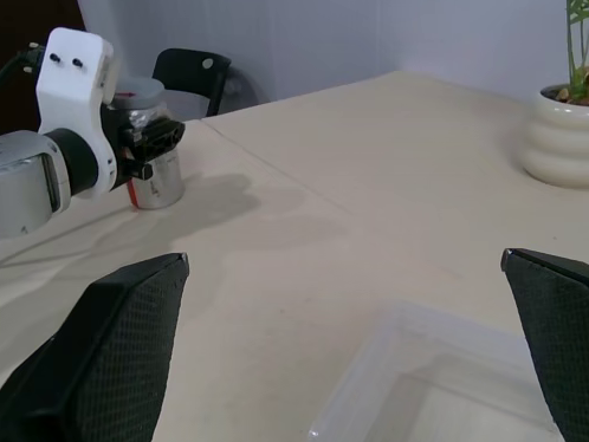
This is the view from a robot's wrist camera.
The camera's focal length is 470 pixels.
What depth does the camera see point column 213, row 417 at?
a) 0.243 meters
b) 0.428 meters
a) 0.243 meters
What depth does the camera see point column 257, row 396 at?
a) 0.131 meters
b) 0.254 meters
b) 0.254 meters
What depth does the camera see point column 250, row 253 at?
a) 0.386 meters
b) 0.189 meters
a) 0.386 meters
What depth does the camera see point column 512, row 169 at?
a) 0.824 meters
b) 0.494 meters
b) 0.494 meters
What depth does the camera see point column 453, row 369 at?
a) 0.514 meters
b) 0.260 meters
b) 0.260 meters
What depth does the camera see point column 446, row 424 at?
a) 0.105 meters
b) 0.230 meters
b) 0.230 meters
